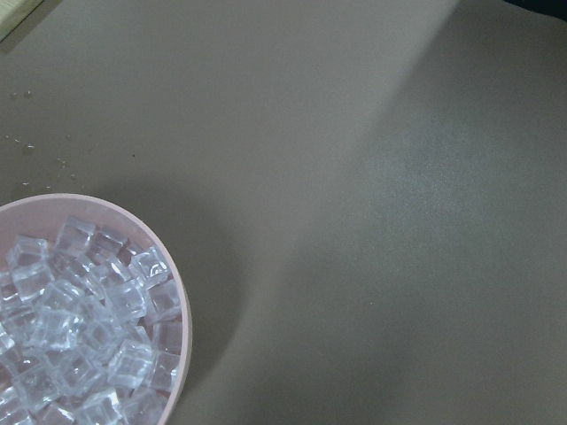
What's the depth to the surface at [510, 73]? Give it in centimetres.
40.8

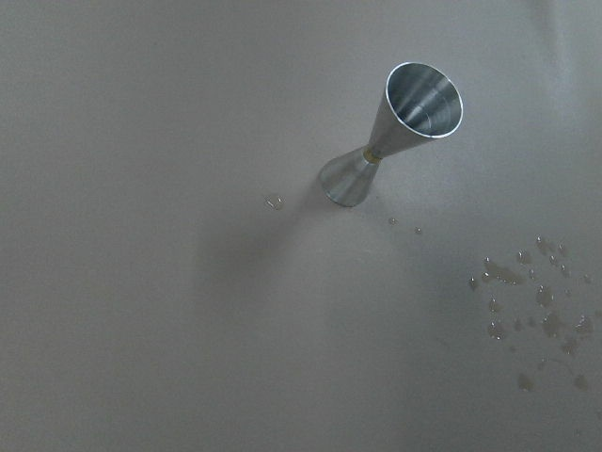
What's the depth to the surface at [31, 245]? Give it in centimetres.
26.8

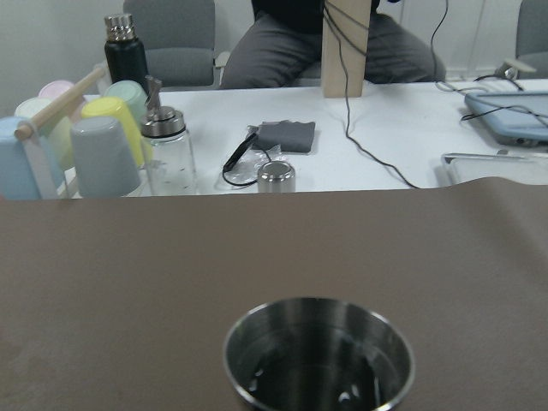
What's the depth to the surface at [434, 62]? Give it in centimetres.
111.9

